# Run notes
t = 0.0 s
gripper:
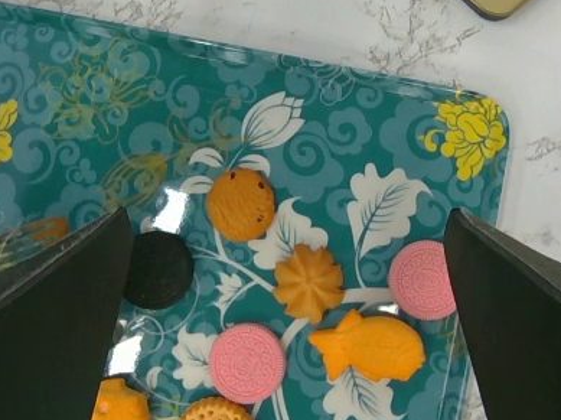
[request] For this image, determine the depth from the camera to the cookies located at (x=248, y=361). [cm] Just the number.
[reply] 32.2
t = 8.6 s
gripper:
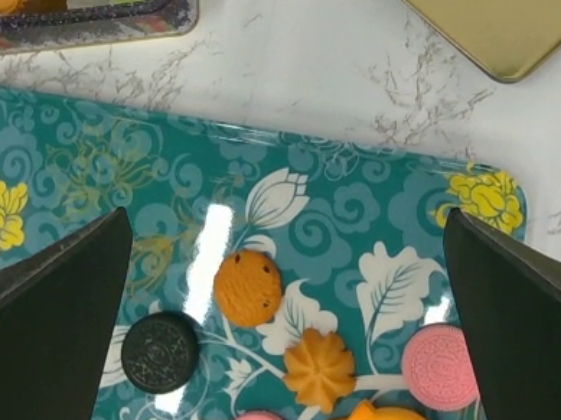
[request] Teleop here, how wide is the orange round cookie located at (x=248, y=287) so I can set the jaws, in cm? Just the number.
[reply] 4.1
